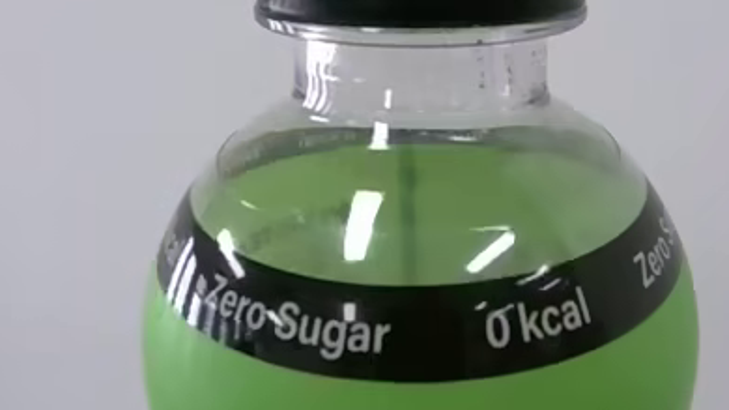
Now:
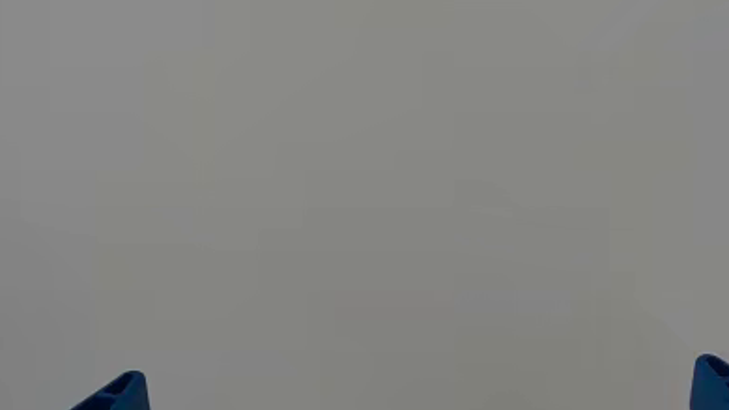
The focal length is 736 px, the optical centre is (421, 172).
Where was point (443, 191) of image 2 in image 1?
out of view
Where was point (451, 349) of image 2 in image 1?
out of view
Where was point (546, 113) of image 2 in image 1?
out of view
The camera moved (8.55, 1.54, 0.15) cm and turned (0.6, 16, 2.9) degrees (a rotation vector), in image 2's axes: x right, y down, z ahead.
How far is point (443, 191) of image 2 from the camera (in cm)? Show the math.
Match in image 1: out of view, so can't triangulate
Depth by eye ~ 30.0 cm
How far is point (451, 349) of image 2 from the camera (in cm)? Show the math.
Match in image 1: out of view, so can't triangulate
Depth by eye ~ 30.8 cm
